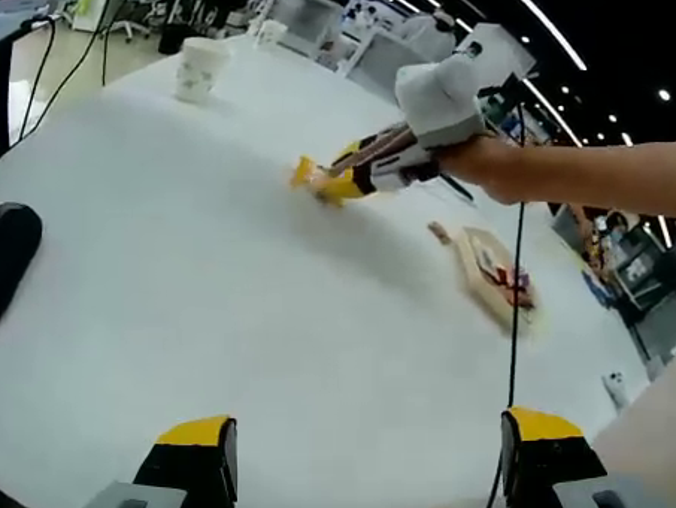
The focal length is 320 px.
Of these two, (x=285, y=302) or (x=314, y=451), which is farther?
(x=285, y=302)

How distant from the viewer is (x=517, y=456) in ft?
0.226

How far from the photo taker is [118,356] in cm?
15.3

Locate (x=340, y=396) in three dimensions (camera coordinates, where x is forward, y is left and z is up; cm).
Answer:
(21.7, -0.1, -10.5)

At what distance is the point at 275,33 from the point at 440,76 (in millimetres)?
798

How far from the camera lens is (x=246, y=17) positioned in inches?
123.51

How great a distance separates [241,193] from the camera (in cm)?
31.3

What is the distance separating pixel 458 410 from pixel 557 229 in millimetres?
1629

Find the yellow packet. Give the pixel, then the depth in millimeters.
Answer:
(312, 175), 365 millimeters

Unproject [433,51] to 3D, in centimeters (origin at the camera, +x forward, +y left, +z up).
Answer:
(186.5, -65.0, 146.8)

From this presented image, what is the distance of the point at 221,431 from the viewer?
0.088 m

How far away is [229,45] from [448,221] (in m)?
0.705

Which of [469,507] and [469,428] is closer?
[469,507]

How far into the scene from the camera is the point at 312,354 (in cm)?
23.1

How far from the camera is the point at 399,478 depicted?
0.613 feet

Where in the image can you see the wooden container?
[494, 277]

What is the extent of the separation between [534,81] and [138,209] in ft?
21.459

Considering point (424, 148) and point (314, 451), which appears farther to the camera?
point (424, 148)

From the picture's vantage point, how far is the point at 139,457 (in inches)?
4.77
